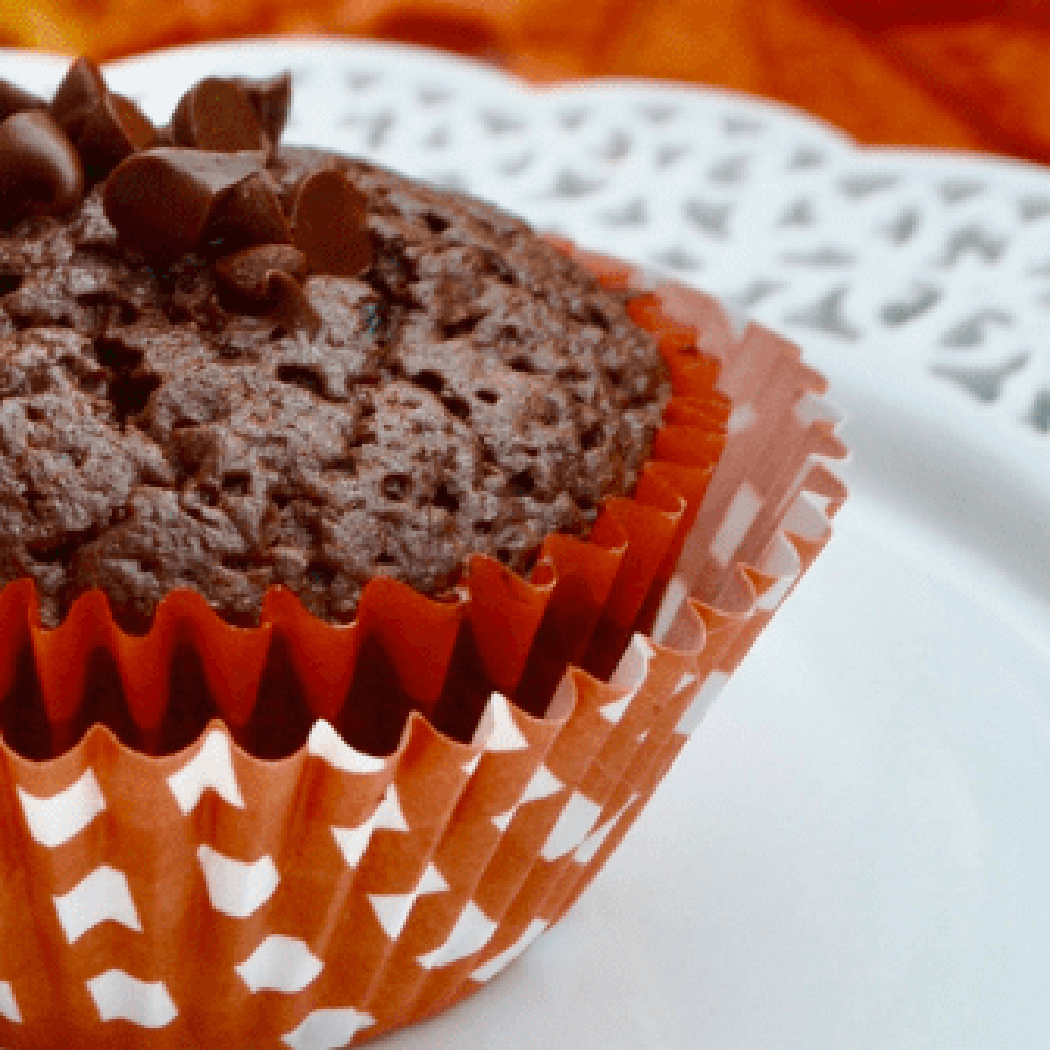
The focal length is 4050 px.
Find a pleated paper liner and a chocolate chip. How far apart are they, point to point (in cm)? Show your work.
Pleated paper liner: pixel (189, 826), depth ≈ 24.2 cm
Chocolate chip: pixel (173, 198), depth ≈ 25.9 cm
Gap across the image ≈ 3.7 cm
Depth gap = 25.9 - 24.2 = 1.7 cm
Distance = √(gap across the image² + depth gap²) = √(3.7² + 1.7²) = 4.1 cm
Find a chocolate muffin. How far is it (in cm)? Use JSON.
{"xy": [154, 364], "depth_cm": 25.8}
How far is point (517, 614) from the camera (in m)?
0.25
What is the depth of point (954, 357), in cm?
30.2
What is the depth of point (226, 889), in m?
0.24
